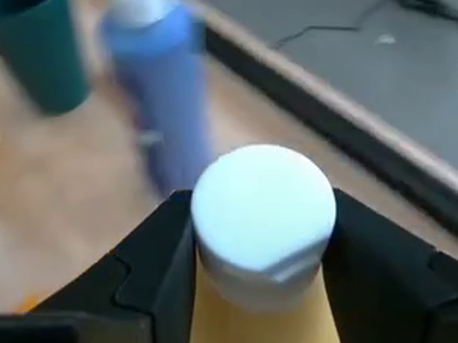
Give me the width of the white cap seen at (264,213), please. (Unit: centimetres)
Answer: 2.6 cm
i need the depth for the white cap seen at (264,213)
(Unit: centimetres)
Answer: 9.2 cm
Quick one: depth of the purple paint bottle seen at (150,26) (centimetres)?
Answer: 23.7 cm
